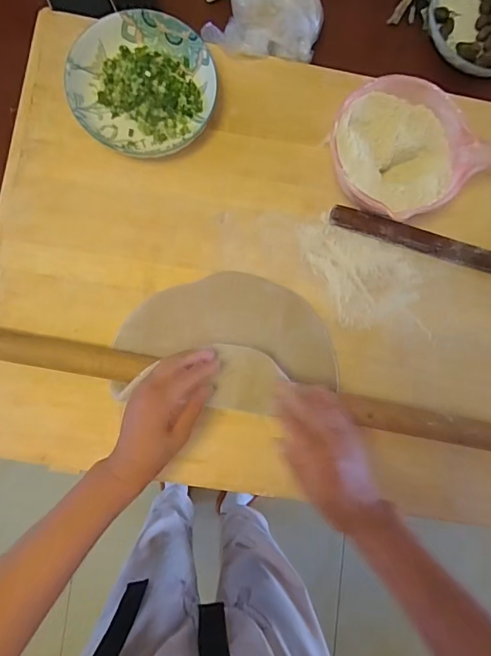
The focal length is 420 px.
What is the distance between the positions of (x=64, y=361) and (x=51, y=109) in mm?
321

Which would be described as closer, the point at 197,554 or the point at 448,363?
the point at 448,363

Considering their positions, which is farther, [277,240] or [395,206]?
[277,240]

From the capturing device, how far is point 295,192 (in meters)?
0.54

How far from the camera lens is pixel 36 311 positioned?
0.51 m

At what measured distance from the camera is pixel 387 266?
1.739ft

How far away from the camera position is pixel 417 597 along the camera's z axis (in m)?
0.36

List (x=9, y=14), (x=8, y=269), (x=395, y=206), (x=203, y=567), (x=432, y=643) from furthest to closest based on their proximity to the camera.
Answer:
(x=203, y=567), (x=9, y=14), (x=8, y=269), (x=395, y=206), (x=432, y=643)

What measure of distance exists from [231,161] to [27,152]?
0.25 metres

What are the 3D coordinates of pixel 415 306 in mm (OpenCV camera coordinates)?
(220, -27, 527)

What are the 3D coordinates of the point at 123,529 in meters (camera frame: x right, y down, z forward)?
(-0.358, 0.595, 1.253)

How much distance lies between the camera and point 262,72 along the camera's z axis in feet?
1.78

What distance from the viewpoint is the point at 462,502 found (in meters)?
0.51

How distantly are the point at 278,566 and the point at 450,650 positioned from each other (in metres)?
0.48

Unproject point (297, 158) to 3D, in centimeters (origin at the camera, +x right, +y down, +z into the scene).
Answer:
(6.9, -22.1, 53.9)

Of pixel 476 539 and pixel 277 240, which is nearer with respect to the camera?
pixel 277 240

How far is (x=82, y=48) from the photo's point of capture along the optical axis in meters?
0.50

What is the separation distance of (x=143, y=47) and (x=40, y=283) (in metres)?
0.32

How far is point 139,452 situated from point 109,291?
20.9 cm

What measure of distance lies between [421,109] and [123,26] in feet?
1.23

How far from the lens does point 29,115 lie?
1.712ft

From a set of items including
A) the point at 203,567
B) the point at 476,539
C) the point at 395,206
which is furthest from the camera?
the point at 476,539

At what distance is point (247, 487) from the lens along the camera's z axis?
49.6 centimetres
